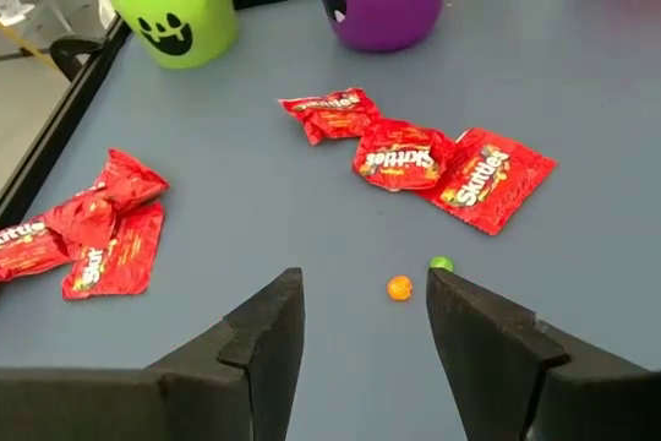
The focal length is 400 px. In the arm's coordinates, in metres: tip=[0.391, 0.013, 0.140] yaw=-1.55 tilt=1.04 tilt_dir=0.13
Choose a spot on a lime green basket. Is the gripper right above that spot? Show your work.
Lime green basket: at (176, 28)
Going straight down, the gripper lands at: (395, 418)
Error right in the image ≈ -0.190 m
Error up in the image ≈ 0.378 m
Image right, in the arm's axes = (cos(yaw), sin(yaw)) = (cos(-1.55), sin(-1.55)) = (0.021, -1.000)
Image up, in the arm's axes = (-sin(yaw), cos(yaw)) = (1.000, 0.021)
Move = error right · image right + error up · image up = -0.190 · (0.021, -1.000) + 0.378 · (1.000, 0.021) = (0.374, 0.198) m
Goal = tip + move = (0.391, 0.013) + (0.374, 0.198) = (0.765, 0.211) m
Distance to move = √(0.374² + 0.198²) = 0.423 m
Lined up (within 0.02 m)? 0.423 ≥ 0.02, so no
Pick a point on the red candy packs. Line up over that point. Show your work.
Red candy packs: at (449, 165)
Going straight down, the gripper lands at: (395, 418)
Error right in the image ≈ 0.061 m
Error up in the image ≈ 0.173 m
Image right, in the arm's axes = (cos(yaw), sin(yaw)) = (cos(-1.55), sin(-1.55)) = (0.021, -1.000)
Image up, in the arm's axes = (-sin(yaw), cos(yaw)) = (1.000, 0.021)
Move = error right · image right + error up · image up = 0.061 · (0.021, -1.000) + 0.173 · (1.000, 0.021) = (0.174, -0.057) m
Goal = tip + move = (0.391, 0.013) + (0.174, -0.057) = (0.565, -0.044) m
Distance to move = √(0.174² + (-0.057)²) = 0.183 m
Lined up before moving (within 0.02 m)? 0.183 ≥ 0.02, so no
